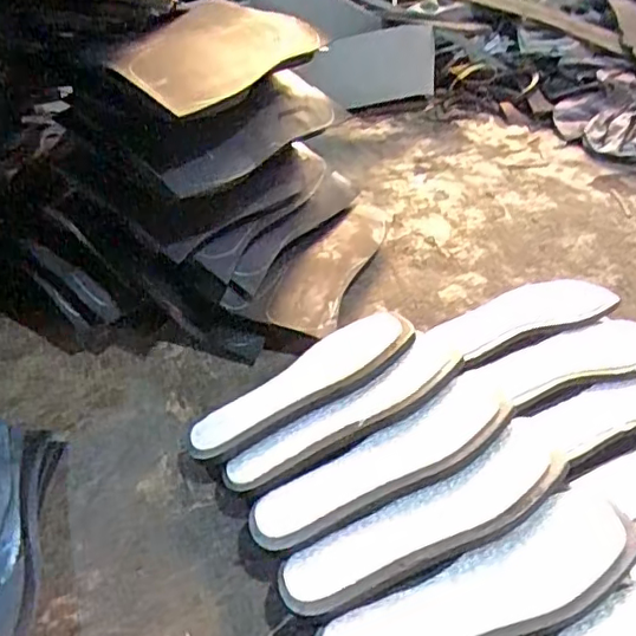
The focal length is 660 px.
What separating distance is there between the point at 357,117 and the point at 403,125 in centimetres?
8.8

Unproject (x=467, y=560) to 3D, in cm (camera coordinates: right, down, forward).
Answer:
(10.4, 16.9, 46.0)

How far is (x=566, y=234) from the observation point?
87.2 cm

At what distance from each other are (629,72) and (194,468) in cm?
103.9

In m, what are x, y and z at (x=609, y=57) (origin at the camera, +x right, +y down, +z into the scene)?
(0.529, -0.473, 1.199)

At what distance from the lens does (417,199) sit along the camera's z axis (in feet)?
3.152

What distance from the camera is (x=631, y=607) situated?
0.421 m

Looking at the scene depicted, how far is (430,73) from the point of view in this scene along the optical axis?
1.164 m

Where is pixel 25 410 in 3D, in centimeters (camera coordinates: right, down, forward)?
(-29.3, 9.3, 66.1)

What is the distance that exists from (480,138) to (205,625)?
906mm

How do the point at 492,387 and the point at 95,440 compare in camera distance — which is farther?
the point at 95,440

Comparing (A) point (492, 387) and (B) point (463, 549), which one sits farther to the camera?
(A) point (492, 387)

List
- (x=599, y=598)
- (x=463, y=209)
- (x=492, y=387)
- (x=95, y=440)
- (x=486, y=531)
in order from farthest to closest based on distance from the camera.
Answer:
1. (x=463, y=209)
2. (x=95, y=440)
3. (x=492, y=387)
4. (x=486, y=531)
5. (x=599, y=598)

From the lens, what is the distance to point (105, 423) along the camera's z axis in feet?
2.107

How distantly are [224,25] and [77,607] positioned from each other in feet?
1.898

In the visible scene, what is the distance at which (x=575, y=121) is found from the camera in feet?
3.701

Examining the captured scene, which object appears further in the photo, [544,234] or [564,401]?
[544,234]

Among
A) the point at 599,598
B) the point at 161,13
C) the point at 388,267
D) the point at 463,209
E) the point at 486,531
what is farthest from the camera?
the point at 463,209

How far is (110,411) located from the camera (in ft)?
2.154

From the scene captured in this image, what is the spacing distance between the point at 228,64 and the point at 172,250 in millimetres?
199

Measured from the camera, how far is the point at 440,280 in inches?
31.46

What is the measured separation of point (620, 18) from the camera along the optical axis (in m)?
1.260

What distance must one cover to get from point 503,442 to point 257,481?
0.202 meters
